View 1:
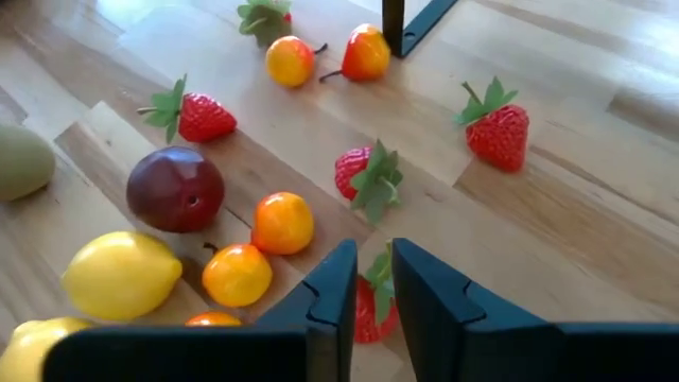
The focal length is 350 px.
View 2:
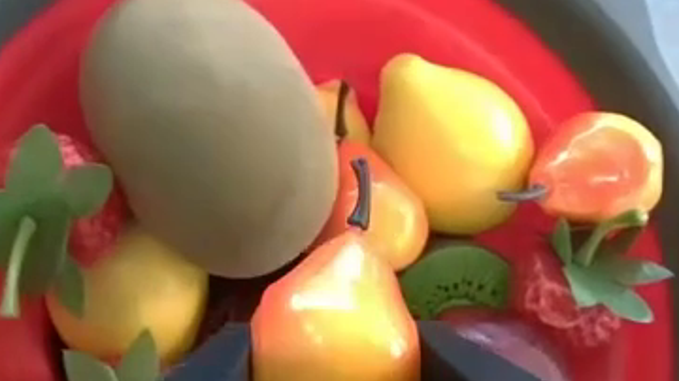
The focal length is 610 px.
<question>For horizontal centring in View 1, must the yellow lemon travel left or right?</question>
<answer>right</answer>
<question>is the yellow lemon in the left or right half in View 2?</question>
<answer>right</answer>
